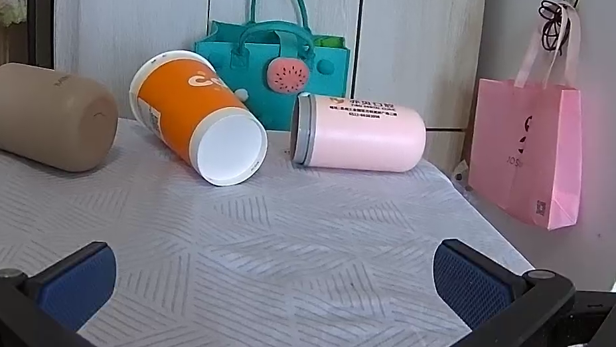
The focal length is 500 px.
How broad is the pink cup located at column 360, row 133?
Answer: 2.4 inches or so.
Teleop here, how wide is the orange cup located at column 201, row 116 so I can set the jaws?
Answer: About 2.7 inches across.
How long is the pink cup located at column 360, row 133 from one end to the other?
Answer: My estimate is 4.7 inches.
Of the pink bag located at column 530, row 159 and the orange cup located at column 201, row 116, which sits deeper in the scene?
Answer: That would be the pink bag.
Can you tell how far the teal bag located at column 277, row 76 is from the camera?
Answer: It's about 36.2 inches away.
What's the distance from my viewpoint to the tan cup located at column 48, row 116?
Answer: Estimated at 13.7 inches.
